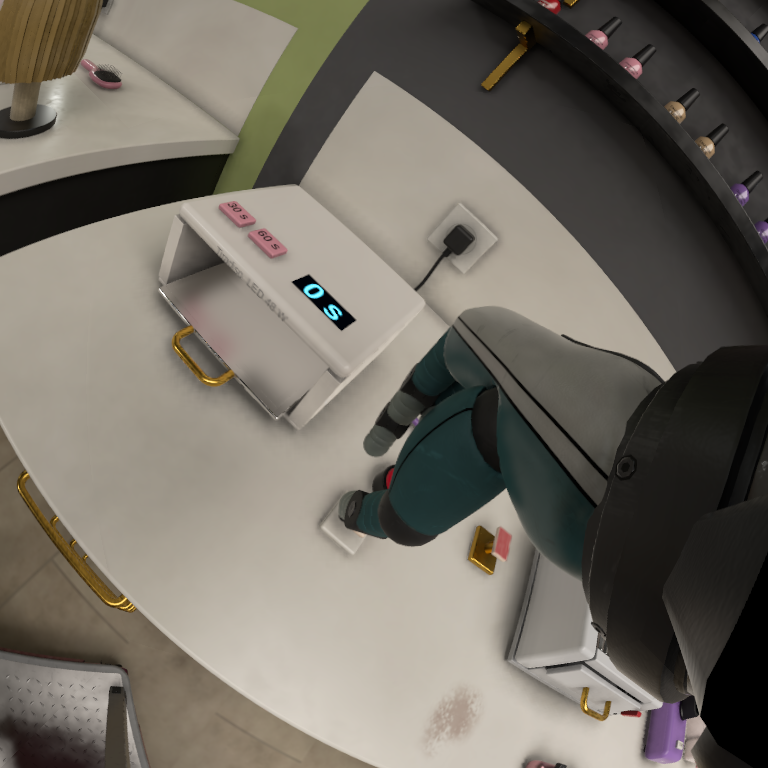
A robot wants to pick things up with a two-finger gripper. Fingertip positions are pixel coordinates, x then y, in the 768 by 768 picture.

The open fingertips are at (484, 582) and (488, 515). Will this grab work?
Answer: Yes

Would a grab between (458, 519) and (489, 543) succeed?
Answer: No

